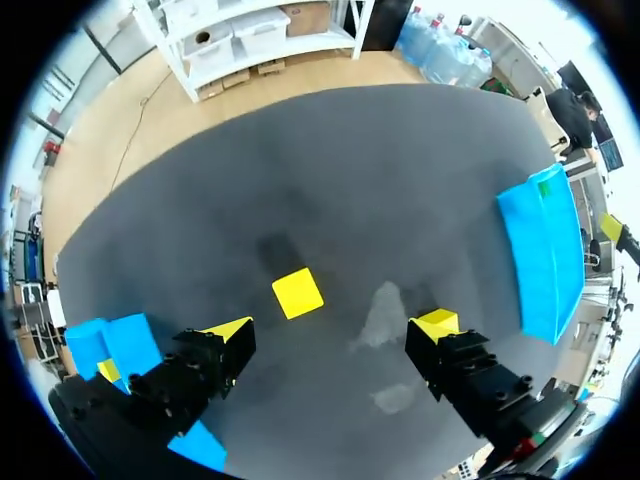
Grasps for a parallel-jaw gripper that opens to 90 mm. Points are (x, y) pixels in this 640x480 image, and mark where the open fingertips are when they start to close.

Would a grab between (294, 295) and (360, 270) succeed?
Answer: No

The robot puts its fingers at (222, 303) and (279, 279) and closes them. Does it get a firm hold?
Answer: No

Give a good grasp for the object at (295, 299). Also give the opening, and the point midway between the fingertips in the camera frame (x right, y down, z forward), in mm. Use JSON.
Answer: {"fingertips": [[272, 302], [327, 277]], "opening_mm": 52, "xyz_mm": [-26, 39, 175]}

